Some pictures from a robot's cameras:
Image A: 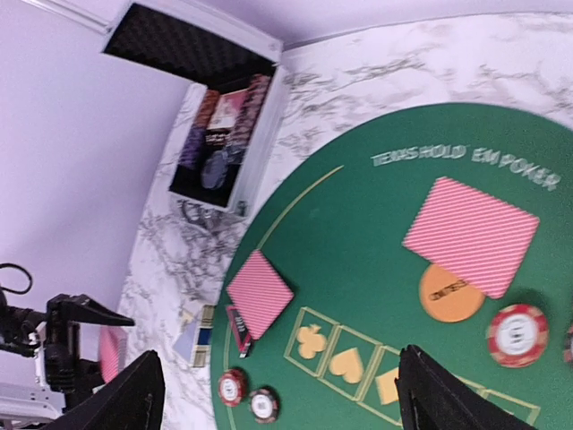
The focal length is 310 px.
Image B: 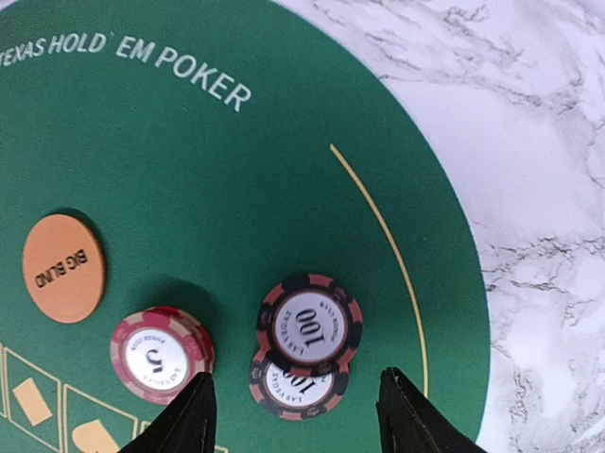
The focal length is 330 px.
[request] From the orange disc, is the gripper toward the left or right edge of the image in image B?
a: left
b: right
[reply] b
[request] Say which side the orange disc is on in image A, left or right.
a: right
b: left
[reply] a
